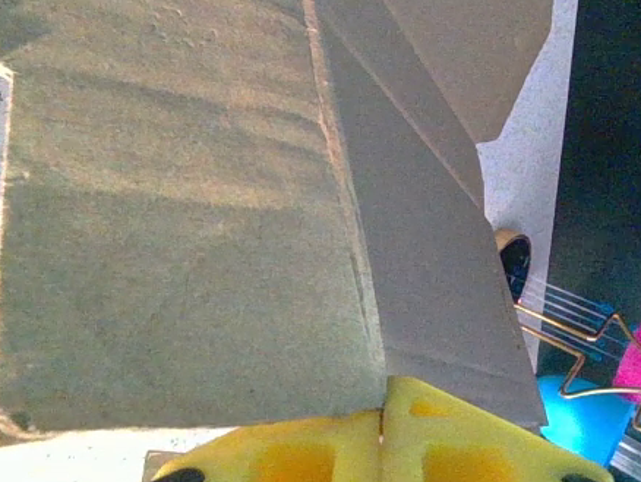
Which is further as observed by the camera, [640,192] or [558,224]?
[558,224]

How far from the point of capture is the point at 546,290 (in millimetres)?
791

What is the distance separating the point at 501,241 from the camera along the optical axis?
21.07 inches

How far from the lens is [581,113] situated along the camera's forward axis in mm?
573

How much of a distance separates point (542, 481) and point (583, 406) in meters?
0.579

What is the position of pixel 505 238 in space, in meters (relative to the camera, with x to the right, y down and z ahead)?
(0.180, -0.003, 0.541)

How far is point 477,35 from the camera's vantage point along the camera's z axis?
15.10 inches

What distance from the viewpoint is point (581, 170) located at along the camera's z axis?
62.0cm

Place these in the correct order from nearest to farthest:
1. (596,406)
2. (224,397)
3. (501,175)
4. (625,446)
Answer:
(224,397)
(501,175)
(596,406)
(625,446)

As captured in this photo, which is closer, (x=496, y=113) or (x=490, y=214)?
(x=496, y=113)

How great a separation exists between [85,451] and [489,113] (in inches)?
13.98

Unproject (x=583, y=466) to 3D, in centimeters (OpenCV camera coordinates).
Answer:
(3.1, 2.6, 6.5)

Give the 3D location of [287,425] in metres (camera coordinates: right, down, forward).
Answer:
(-0.004, 0.026, 0.083)

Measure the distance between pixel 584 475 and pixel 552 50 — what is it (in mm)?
511

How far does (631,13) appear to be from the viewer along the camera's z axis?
474 millimetres

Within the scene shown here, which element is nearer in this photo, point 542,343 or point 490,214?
point 490,214

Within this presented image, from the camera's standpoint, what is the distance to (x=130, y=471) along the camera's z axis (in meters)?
0.299

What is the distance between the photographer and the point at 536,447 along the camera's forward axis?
0.069m

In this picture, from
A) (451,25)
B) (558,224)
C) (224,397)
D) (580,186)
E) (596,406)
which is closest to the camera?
(224,397)

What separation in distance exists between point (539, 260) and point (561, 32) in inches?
12.24

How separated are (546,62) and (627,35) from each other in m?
0.081

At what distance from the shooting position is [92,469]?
0.279 meters

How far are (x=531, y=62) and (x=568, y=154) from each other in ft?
0.620
